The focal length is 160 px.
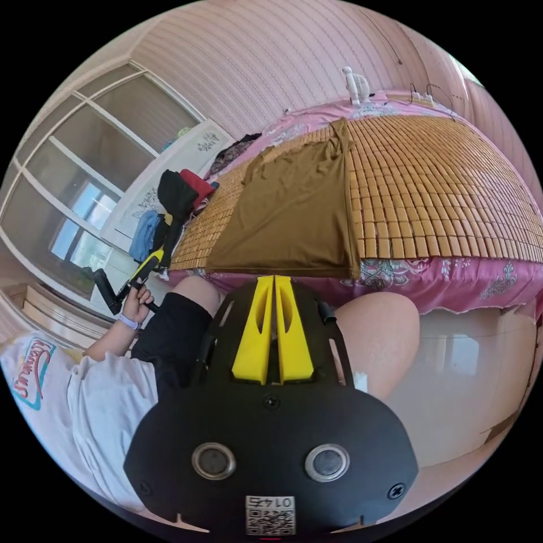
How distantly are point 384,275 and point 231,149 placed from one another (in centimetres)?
152.2

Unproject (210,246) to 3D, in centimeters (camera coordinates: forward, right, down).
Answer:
(58.0, -24.4, -11.5)

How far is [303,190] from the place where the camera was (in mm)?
420

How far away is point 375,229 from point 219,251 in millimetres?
459

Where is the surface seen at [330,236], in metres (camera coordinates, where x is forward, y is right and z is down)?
(0.308, 0.118, -0.081)

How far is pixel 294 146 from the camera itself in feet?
2.025

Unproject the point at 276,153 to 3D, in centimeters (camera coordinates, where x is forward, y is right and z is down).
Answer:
(68.9, 2.0, -64.5)

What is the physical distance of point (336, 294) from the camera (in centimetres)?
34.5

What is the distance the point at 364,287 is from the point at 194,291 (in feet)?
1.606

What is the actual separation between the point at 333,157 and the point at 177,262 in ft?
2.724

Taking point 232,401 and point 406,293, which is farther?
point 406,293

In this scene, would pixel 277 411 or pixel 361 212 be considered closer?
pixel 277 411

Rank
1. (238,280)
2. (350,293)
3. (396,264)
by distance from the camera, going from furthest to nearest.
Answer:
(238,280), (350,293), (396,264)

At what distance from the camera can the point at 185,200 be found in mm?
762

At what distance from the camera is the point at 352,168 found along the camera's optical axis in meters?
0.353

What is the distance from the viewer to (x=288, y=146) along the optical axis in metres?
0.655

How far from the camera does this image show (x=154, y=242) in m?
0.707

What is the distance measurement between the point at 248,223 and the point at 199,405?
19.90 inches

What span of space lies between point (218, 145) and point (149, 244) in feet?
5.074

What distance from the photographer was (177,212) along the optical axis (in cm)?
78.0

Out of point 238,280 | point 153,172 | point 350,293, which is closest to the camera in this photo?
point 350,293

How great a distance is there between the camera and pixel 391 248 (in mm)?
231

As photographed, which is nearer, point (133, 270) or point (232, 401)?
point (232, 401)
